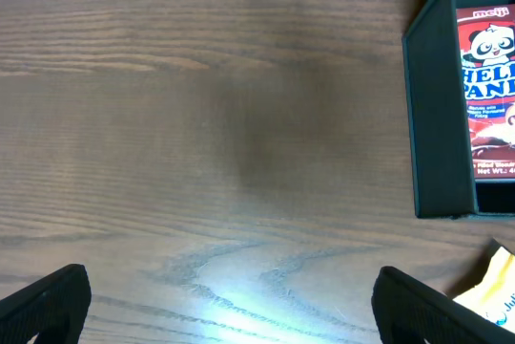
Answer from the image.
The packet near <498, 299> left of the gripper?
Nope.
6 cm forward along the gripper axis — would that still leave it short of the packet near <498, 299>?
Yep.
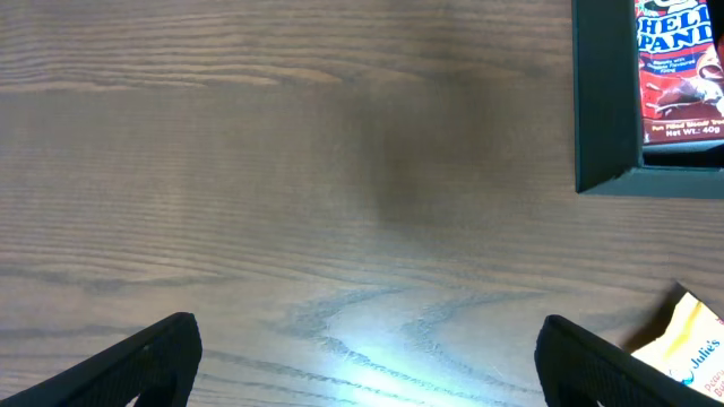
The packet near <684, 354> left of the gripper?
Nope.
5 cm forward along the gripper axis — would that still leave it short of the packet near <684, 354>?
Yep.
